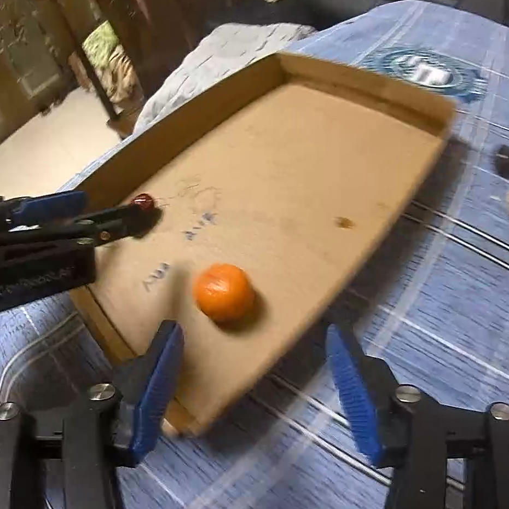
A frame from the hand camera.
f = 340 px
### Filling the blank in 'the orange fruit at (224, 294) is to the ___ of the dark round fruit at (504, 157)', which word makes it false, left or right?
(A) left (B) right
(B)

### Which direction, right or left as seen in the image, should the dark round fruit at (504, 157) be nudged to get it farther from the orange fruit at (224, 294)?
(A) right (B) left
(A)

